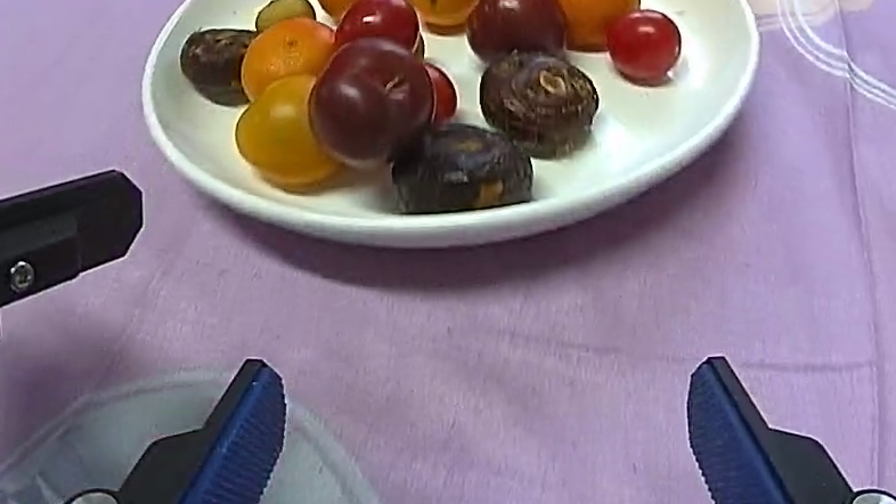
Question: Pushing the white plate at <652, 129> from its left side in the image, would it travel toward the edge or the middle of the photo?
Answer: the edge

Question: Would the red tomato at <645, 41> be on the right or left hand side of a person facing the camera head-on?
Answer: left

